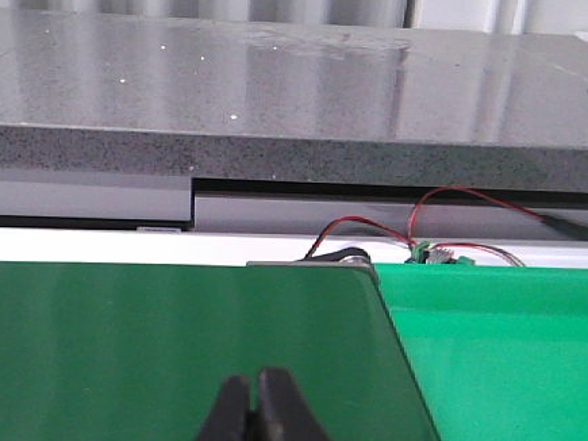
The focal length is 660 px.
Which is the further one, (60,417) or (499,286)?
(499,286)

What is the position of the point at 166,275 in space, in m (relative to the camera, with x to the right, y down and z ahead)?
(-0.072, 0.031, 0.374)

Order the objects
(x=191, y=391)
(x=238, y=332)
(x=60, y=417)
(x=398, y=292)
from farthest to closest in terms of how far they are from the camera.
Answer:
(x=398, y=292) → (x=238, y=332) → (x=191, y=391) → (x=60, y=417)

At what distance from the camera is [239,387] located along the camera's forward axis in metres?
0.10

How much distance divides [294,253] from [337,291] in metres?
0.18

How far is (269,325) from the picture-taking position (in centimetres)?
34.1

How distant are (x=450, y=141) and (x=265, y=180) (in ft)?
0.51

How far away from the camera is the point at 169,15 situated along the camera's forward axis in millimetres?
1047

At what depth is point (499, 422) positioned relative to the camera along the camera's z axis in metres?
0.39

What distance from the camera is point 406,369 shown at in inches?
12.44

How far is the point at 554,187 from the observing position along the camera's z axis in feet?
1.89

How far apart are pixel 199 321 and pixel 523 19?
3.129 ft

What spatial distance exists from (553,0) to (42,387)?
106.9cm

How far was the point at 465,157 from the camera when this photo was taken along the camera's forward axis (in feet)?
1.82

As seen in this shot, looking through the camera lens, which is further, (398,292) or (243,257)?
(243,257)

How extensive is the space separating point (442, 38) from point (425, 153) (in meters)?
0.53

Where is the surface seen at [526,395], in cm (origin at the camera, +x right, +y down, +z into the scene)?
(13.9, 10.6, 41.0)

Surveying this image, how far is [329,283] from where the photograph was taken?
38.3 centimetres

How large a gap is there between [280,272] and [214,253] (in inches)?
6.45

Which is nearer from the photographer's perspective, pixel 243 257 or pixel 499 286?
pixel 499 286

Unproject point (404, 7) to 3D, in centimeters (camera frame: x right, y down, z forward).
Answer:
(17.5, -33.8, 109.2)

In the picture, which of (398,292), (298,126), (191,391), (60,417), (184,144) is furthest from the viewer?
(298,126)

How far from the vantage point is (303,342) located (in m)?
0.33
